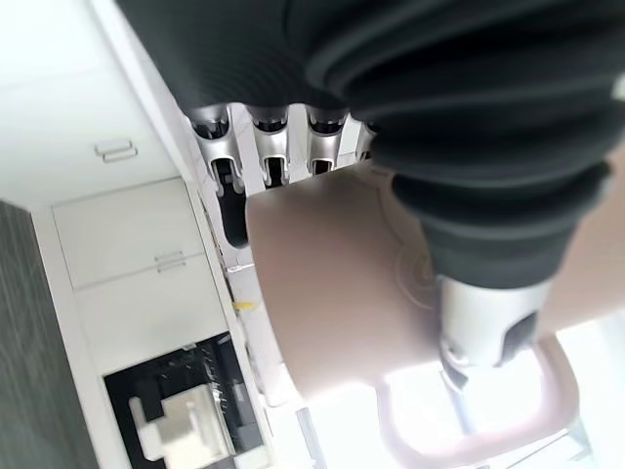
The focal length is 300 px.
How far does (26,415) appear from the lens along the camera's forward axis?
41.50 inches

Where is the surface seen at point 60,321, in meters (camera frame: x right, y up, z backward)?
(-1.160, -0.305, -1.375)

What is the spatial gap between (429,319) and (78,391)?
1.771 meters

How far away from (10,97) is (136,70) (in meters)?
0.341

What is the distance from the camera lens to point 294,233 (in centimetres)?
10.4

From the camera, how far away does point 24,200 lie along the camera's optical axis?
1.358m

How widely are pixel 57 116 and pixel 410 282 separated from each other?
127.2 centimetres

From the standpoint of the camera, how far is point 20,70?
754 millimetres

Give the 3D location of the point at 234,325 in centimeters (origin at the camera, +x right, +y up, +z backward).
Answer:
(-40.8, -35.1, -149.2)

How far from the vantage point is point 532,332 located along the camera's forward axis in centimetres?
8.1

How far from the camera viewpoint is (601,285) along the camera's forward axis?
3.88 inches

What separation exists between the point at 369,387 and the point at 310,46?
10.0 centimetres

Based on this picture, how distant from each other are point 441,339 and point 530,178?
59mm

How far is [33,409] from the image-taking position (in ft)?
3.592

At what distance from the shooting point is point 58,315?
1.377m

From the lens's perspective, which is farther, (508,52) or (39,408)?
(39,408)

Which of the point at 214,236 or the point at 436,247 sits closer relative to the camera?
the point at 436,247

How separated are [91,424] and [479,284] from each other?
1.810m

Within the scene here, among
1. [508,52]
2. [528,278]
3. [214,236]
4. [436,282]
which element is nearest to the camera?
[508,52]

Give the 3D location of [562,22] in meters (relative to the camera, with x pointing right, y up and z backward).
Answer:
(0.033, 0.031, -0.040)

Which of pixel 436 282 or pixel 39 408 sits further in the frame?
pixel 39 408

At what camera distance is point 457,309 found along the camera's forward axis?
8.0 centimetres

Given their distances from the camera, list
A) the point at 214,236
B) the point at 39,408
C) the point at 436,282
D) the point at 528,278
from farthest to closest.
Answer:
the point at 214,236 → the point at 39,408 → the point at 436,282 → the point at 528,278
